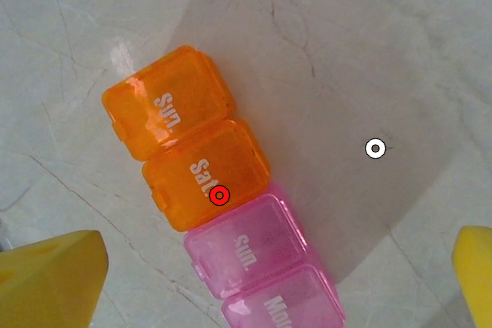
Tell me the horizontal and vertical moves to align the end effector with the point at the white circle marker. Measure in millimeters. I'd say 39 mm to the right and 0 mm up.
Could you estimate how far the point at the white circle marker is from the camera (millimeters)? Around 138 mm.
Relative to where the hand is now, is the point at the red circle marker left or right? Left, I think.
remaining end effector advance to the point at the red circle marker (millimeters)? The point at the red circle marker: 32 mm.
